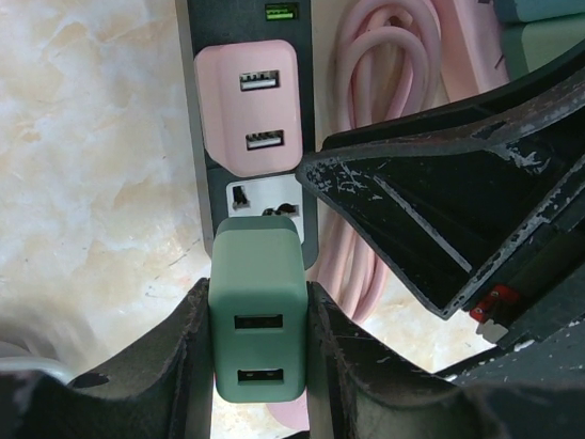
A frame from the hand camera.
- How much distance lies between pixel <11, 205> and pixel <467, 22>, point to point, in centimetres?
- Around 21.6 centimetres.
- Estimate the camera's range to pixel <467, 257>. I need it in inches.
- Around 6.1 inches.
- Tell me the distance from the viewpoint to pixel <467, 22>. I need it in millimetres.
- Around 210 millimetres.
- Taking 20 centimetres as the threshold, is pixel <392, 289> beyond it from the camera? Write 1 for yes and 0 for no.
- 1
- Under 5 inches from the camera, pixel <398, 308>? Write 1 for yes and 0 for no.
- 0
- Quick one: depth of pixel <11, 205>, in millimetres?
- Around 193 millimetres.
